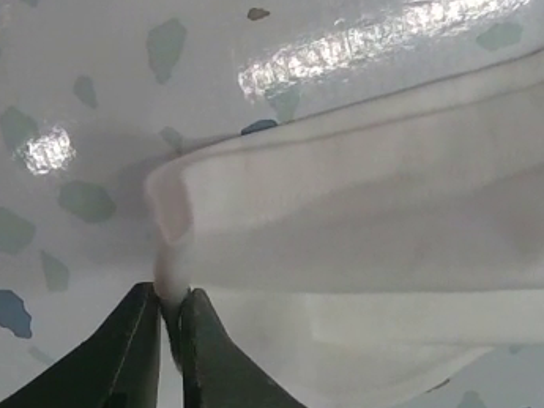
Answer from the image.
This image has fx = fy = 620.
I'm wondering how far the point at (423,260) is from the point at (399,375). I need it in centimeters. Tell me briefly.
About 5.8 cm apart.
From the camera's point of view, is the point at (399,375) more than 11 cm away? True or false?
true
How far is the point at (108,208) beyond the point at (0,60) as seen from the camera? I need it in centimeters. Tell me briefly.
It's 2.4 cm farther away.
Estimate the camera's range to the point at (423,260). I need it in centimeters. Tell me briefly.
I'd estimate 16.4 cm.
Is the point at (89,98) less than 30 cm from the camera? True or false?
true
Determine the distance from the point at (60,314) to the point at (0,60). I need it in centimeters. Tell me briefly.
Best guess: 7.7 cm.
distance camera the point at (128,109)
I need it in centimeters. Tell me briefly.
Around 15.3 cm.
